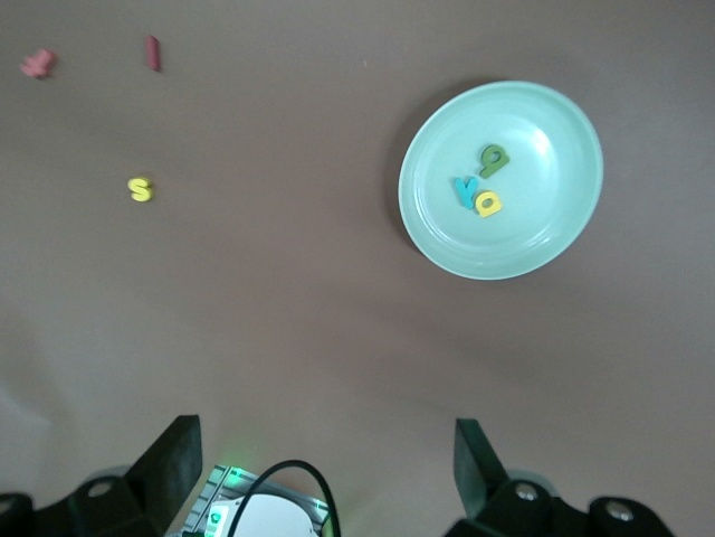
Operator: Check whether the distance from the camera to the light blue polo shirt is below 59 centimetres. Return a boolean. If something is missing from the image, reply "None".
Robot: None
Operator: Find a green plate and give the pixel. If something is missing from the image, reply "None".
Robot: (x=447, y=239)
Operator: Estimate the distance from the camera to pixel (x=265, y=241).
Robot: Roughly 48.9 centimetres.
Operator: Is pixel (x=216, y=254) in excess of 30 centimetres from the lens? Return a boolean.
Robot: True
